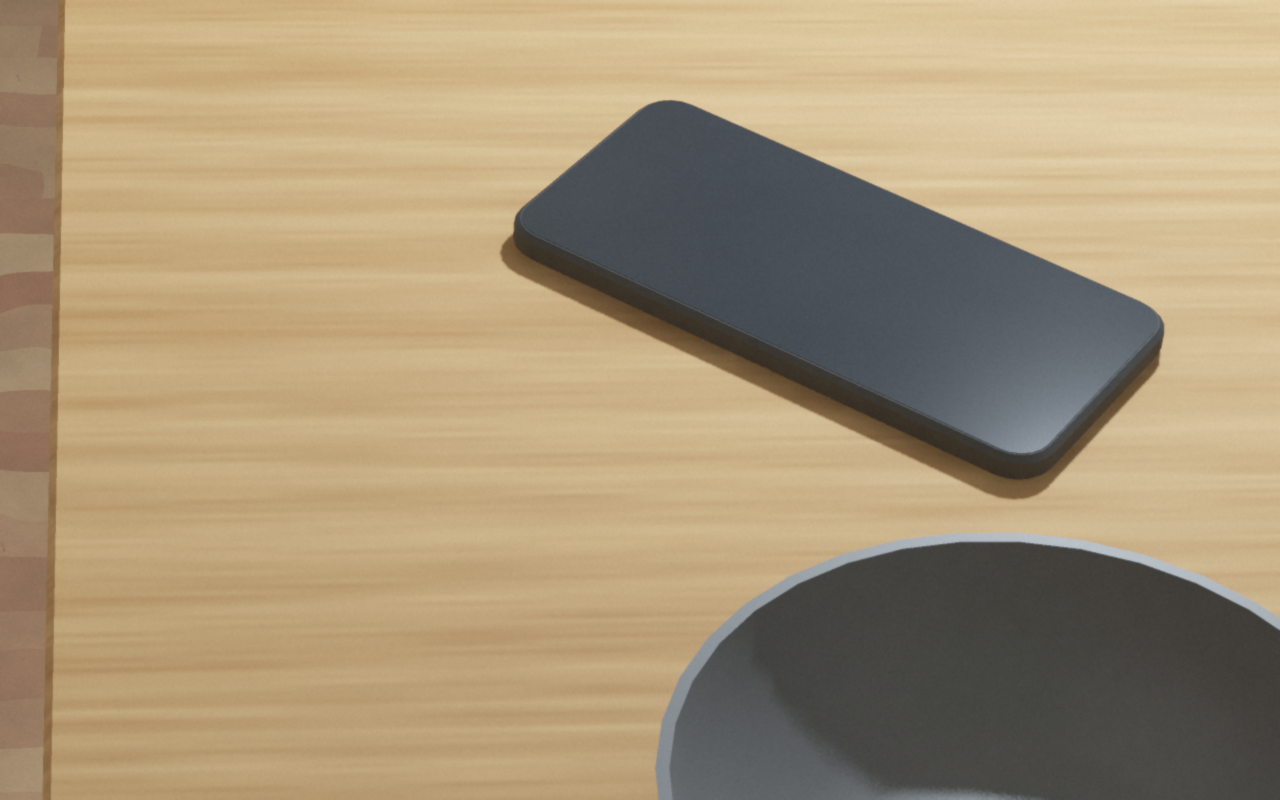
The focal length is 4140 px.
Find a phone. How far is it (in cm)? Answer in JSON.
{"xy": [843, 287], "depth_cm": 106.2}
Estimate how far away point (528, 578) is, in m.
0.982
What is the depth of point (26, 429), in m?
1.965
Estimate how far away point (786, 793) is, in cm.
91.4
